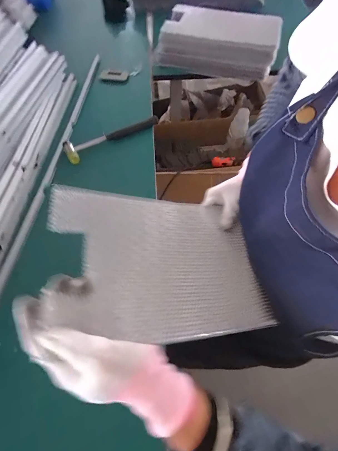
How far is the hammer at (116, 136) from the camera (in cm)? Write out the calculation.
Edge pixels: (67, 158), (155, 115)
Physical size across the view ≈ 23.6 cm
Apparent size = √((155 - 67)² + (158 - 115)²) = 98 px
Focal length ≈ 220 px
Distance from the camera = focal length · physical size / apparent size = 220 · 23.6 / 98 = 53.0 cm
